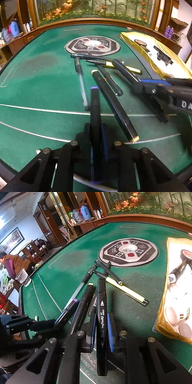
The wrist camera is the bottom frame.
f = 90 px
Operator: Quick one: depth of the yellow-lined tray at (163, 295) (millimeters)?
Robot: roughly 94 millimeters
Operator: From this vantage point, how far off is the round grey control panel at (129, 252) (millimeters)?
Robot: roughly 243 millimeters
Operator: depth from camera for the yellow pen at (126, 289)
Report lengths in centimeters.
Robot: roughly 15.6 centimeters
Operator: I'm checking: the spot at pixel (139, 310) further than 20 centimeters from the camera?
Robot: no
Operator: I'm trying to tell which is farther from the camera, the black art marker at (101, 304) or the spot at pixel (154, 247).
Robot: the spot at pixel (154, 247)
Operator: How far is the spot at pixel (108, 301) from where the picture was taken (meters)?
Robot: roughly 0.167 meters
